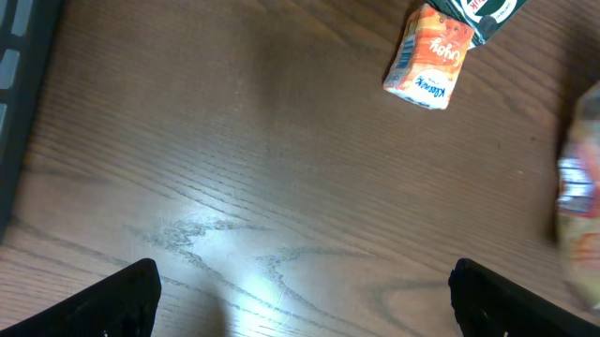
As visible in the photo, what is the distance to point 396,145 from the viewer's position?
291 mm

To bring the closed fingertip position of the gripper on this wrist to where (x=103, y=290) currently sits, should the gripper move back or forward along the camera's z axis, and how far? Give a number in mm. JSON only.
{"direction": "back", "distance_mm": 25}

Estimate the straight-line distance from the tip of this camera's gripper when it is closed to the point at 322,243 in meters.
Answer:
0.203

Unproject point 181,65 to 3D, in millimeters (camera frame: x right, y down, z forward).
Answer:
(-100, -87, 252)

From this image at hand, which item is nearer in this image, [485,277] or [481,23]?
[485,277]

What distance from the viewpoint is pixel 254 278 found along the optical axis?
11.33 inches

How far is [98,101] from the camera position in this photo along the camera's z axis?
0.246 meters

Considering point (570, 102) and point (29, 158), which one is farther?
point (570, 102)

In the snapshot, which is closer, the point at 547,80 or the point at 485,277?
the point at 485,277

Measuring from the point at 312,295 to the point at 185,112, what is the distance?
0.209 meters

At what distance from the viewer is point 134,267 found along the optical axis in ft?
0.274

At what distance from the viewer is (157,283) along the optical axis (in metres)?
0.096

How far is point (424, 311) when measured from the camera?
0.322 m

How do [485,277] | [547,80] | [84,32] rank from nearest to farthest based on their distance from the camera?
[485,277]
[84,32]
[547,80]

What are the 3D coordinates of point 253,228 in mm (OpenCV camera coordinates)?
(-44, 55, 281)

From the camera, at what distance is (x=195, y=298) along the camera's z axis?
0.282 meters

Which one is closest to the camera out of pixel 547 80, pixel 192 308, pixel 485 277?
pixel 485 277

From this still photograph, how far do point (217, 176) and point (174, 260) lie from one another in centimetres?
8.7

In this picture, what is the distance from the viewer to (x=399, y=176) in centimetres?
29.6

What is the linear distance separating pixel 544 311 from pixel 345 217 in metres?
0.232

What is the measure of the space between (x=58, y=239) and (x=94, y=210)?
39 millimetres

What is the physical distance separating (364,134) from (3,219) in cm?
30.9

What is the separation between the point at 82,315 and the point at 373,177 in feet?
0.844

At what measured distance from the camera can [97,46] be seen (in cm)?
24.1

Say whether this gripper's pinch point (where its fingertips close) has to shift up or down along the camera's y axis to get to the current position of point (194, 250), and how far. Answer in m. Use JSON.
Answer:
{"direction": "down", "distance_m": 0.040}

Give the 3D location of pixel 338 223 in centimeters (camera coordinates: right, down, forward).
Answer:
(3.6, 5.2, 29.3)

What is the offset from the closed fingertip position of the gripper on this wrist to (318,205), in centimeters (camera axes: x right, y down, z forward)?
(1.7, 0.0, 19.2)
